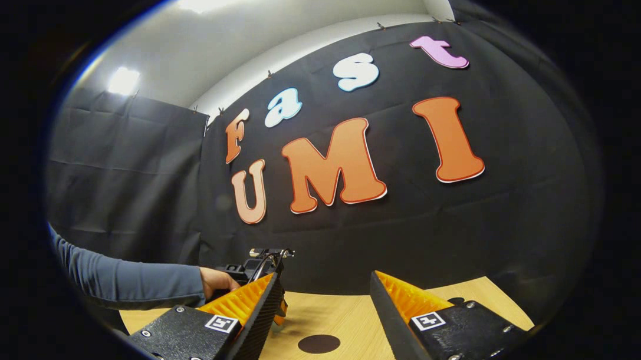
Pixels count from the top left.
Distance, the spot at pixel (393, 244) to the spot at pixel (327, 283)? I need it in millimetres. Straight line: 276 mm.
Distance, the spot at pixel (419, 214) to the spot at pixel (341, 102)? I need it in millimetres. Straight line: 505 mm.
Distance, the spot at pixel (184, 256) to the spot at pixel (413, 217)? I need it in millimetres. Straight line: 1159 mm.
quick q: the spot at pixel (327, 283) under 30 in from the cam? yes
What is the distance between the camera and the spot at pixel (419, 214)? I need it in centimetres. 44.8 cm.
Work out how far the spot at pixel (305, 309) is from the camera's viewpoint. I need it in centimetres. It's roughly 43.6 cm from the lens.
